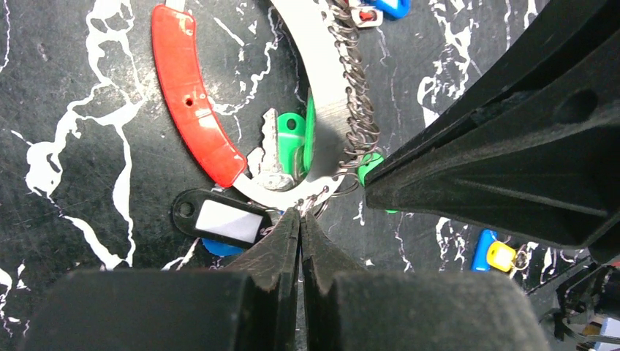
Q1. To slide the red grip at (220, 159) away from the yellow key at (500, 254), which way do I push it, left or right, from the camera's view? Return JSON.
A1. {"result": "left"}

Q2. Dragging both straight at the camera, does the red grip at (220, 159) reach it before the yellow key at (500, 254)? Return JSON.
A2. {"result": "yes"}

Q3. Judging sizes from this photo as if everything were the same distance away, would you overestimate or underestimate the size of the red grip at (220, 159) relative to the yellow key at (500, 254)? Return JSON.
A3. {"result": "overestimate"}

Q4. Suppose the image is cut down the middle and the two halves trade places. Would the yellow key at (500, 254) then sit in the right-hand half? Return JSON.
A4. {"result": "no"}

